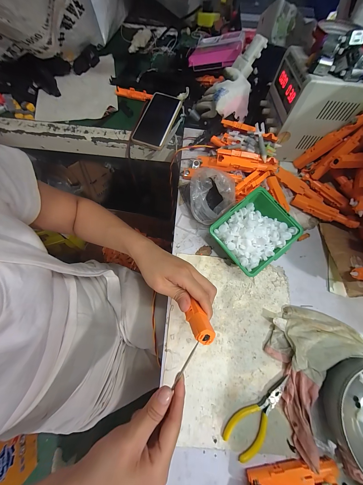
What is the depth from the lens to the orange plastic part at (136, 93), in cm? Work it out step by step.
Edges: (115, 89), (151, 97)
Actual size parallel to the image plane ≈ 10.5 cm
Apparent size = √((151 - 115)² + (97 - 89)²) = 37 px
Focal length ≈ 190 px
Distance = focal length · actual size / apparent size = 190 · 10.5 / 37 = 53.9 cm
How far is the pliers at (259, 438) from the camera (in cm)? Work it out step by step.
Edges: (281, 377), (247, 461)
Actual size parallel to the image plane ≈ 13.4 cm
Apparent size = √((281 - 247)² + (461 - 377)²) = 91 px
Distance = focal length · actual size / apparent size = 190 · 13.4 / 91 = 28.0 cm
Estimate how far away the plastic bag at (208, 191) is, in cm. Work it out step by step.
Edges: (209, 167), (209, 225)
Actual size parallel to the image plane ≈ 10.8 cm
Apparent size = 225 - 167 = 58 px
Distance = focal length · actual size / apparent size = 190 · 10.8 / 58 = 35.4 cm
